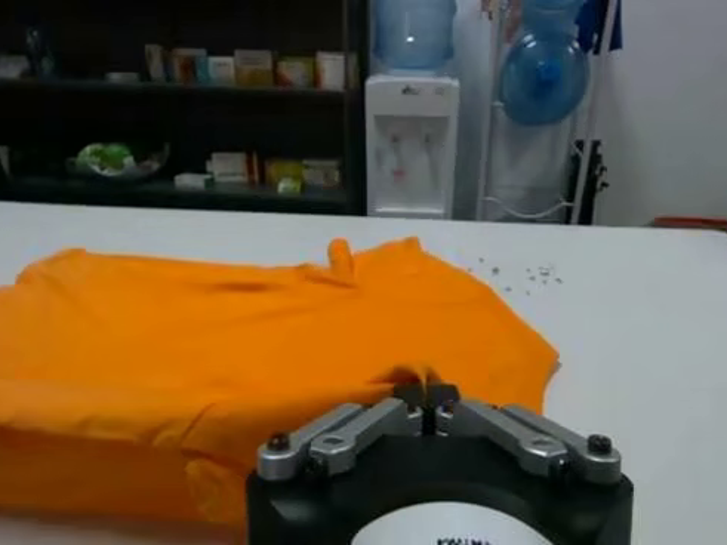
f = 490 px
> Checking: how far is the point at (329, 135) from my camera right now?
about 197.5 centimeters
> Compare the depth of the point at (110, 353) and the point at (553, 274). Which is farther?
the point at (553, 274)
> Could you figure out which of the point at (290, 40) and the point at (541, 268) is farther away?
the point at (290, 40)
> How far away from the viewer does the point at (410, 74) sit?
about 157.2 centimeters
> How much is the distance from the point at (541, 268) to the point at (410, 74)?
about 120.9 centimeters
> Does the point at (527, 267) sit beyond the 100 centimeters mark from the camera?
no
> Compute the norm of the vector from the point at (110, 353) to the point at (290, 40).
about 171.7 centimeters
